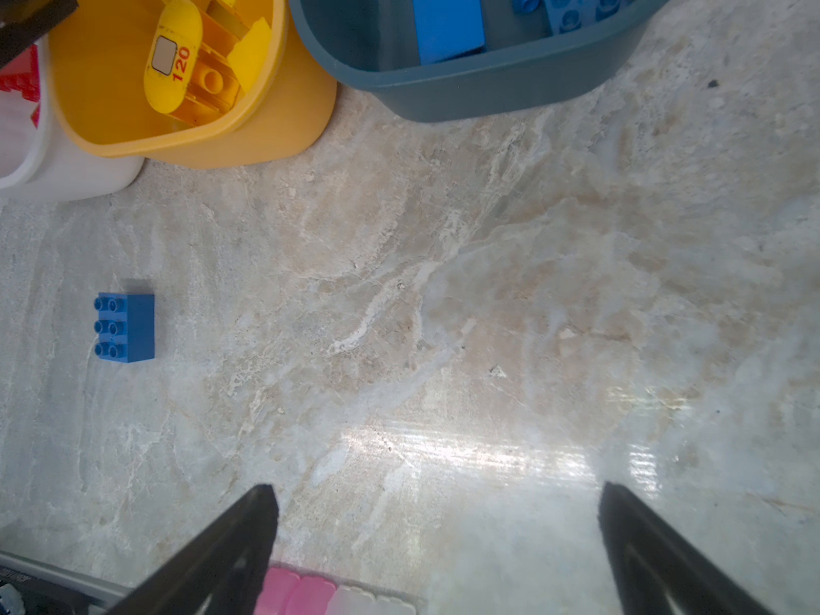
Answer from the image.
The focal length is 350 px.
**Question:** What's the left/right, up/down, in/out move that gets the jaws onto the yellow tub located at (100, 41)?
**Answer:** left: 20.7 cm / up: 13.0 cm / forward: 20.2 cm

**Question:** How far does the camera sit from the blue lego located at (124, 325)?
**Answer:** 25.5 cm

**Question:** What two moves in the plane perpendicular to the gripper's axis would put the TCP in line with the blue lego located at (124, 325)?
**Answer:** left: 23.0 cm / down: 3.8 cm

